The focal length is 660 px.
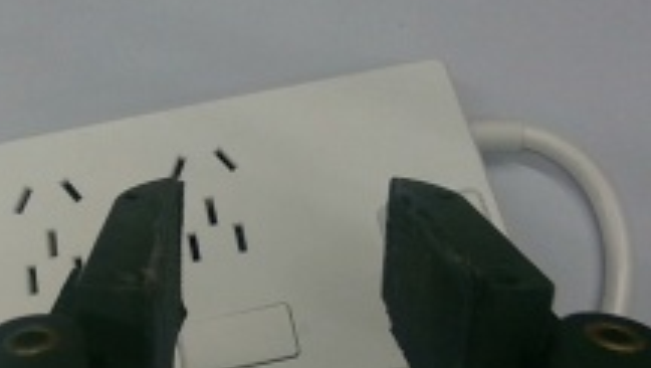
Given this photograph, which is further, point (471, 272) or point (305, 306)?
point (305, 306)

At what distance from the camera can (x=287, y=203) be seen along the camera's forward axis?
17.8 cm

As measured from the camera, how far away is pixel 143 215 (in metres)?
0.097

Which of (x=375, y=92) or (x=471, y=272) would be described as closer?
(x=471, y=272)

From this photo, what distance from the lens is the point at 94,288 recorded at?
0.251 ft

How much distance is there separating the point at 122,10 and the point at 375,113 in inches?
4.02

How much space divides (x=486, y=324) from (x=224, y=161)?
0.112m

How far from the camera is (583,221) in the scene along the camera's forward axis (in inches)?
8.32

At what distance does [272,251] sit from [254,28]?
0.091 m

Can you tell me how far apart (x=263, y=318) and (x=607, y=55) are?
0.150 m

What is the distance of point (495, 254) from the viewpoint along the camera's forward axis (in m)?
0.089

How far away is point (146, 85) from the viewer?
216mm

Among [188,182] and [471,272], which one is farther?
[188,182]

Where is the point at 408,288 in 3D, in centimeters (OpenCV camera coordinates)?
(1.2, 1.6, 10.6)

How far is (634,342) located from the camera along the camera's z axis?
0.263ft

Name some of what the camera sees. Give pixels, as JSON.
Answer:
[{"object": "white cable", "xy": [604, 200]}]

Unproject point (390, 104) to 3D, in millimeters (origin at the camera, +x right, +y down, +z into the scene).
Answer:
(17, -23, 193)

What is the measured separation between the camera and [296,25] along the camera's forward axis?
0.754 ft
